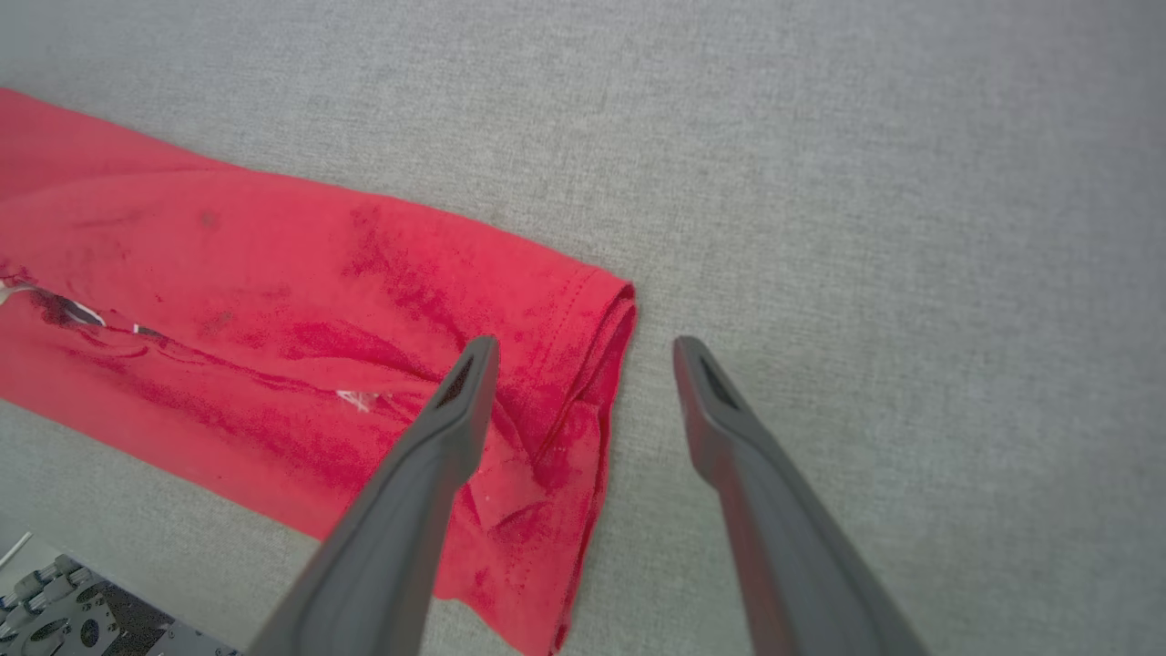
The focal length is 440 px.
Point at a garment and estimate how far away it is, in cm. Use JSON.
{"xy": [273, 274], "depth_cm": 17.3}
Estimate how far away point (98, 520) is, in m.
0.196
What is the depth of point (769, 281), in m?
0.159
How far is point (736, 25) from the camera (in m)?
0.185
